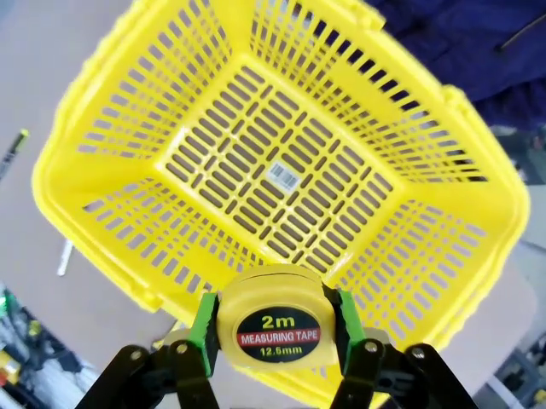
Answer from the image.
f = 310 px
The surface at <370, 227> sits 393 mm from the camera.
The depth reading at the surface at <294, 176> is 377 mm.
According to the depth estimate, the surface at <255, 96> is 358 mm from the camera.
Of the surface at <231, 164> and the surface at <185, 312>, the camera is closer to the surface at <185, 312>.
